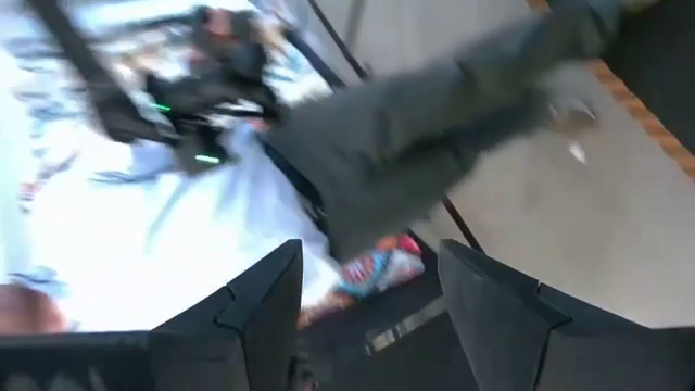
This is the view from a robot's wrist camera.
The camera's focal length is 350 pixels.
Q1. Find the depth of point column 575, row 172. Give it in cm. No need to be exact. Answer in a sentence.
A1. The range from the camera to point column 575, row 172 is 113cm.

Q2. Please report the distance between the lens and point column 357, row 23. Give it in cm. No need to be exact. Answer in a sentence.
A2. Point column 357, row 23 sits 193cm from the camera.

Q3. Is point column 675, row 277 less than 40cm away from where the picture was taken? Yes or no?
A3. No

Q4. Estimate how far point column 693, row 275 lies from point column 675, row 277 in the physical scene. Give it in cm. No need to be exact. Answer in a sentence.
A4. The vector from point column 675, row 277 to point column 693, row 275 has a length of 4cm.

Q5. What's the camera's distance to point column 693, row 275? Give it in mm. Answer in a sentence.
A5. In this image, the depth of point column 693, row 275 is roughly 939mm.

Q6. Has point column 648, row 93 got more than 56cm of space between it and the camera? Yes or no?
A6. Yes

